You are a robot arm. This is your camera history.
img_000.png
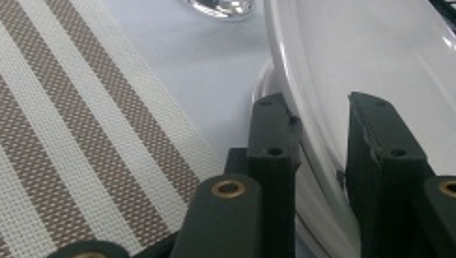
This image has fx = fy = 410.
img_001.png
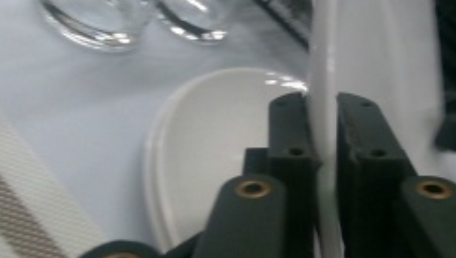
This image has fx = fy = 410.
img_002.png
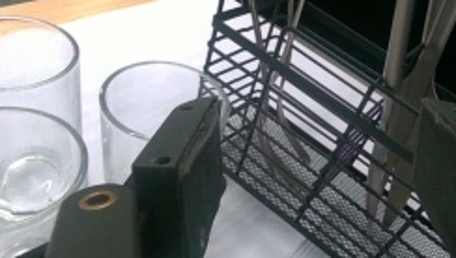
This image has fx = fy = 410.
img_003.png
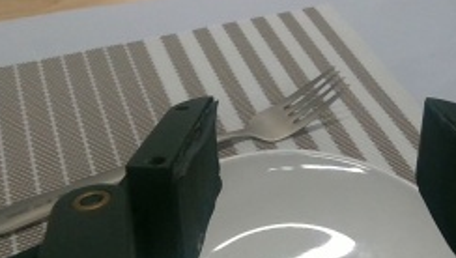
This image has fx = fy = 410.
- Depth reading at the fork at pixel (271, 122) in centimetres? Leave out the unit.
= 24.1
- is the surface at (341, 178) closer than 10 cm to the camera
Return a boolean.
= false
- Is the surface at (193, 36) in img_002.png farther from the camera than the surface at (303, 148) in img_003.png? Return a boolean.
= true
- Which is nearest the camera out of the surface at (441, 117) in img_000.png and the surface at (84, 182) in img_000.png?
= surface at (84, 182) in img_000.png
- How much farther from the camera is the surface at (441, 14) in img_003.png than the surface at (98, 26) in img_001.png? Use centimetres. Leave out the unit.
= 10.3
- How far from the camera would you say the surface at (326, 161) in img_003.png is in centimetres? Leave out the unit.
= 20.4
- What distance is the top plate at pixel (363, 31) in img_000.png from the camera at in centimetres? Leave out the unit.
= 18.4
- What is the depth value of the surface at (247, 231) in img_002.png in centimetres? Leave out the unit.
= 29.1
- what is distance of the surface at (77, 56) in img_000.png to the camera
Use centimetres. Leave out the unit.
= 20.0
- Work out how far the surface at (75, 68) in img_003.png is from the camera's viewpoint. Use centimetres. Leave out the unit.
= 26.5
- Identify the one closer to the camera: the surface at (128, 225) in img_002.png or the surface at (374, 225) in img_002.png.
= surface at (128, 225) in img_002.png
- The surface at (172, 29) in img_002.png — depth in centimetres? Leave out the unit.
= 45.8
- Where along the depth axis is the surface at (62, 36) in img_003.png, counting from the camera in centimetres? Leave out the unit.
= 28.2
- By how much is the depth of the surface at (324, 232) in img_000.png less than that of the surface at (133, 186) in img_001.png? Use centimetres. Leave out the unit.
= 6.5
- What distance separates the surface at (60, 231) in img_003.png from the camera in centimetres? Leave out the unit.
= 6.9
